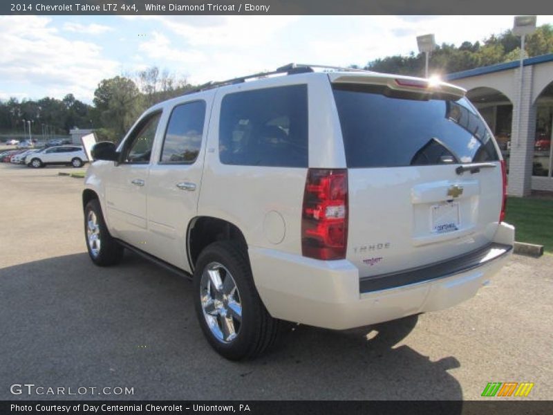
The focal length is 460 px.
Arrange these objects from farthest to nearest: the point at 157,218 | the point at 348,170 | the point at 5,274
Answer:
the point at 5,274 → the point at 157,218 → the point at 348,170

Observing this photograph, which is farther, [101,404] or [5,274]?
[5,274]

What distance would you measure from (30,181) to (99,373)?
70.8ft

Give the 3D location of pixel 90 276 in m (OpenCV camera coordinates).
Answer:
(-2.28, 0.84, 5.68)

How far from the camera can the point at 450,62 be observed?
66188 mm

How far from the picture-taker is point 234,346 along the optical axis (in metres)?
3.33

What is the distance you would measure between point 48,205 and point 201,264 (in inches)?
408

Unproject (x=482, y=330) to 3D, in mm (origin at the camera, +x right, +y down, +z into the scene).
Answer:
(1751, 1047, 3936)

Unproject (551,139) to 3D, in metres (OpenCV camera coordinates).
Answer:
(7.84, -1.94, 13.20)

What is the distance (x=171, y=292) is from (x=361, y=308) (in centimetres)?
287

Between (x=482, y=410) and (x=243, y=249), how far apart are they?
1832mm

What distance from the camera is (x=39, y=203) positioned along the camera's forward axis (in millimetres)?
13133

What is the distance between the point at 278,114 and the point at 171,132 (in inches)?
62.0

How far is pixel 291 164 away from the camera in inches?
114

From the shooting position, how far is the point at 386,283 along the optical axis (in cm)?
279

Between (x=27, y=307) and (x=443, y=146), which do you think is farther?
(x=27, y=307)

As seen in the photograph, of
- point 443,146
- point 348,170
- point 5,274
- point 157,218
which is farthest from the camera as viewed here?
point 5,274

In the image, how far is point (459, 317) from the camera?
4227 millimetres

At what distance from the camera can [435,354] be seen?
3525 mm

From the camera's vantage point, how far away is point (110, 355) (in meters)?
3.54

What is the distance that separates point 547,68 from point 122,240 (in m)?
10.8

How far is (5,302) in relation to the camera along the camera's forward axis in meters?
4.76

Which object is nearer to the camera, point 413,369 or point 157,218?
point 413,369
